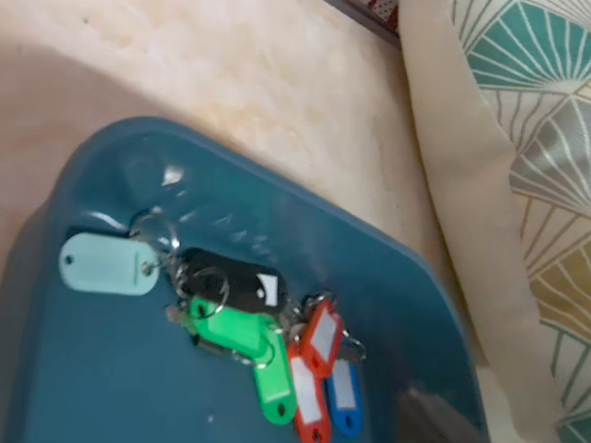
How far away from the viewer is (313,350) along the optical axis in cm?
30.3

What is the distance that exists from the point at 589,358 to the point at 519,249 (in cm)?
6.5

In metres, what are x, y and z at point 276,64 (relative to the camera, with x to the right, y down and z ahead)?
(-0.015, -0.109, 0.384)

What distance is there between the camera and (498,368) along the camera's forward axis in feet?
1.315

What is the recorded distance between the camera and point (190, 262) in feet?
0.832

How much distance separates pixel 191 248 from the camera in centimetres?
25.9

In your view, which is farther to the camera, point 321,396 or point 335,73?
point 335,73

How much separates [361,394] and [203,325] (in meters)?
0.116

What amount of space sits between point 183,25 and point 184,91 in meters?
0.048

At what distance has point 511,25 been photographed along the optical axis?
0.422 m

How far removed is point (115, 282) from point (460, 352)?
0.181 m

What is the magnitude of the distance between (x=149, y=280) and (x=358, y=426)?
5.83 inches

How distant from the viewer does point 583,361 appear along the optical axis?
1.183ft

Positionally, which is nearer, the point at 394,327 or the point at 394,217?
the point at 394,327

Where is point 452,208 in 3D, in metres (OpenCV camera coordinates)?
(0.112, -0.014, 0.456)

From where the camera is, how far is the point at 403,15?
48.9 centimetres

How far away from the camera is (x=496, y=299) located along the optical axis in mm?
402

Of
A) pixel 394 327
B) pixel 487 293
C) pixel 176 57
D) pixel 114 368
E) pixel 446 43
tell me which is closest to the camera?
pixel 114 368

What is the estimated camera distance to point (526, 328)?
379 millimetres

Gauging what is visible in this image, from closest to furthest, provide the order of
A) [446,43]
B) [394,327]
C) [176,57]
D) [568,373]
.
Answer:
[176,57] < [394,327] < [568,373] < [446,43]

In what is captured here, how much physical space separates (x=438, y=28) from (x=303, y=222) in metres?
0.257

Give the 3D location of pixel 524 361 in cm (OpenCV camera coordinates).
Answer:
(12.6, 7.2, 37.7)

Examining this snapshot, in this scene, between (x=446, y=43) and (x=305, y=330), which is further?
(x=446, y=43)
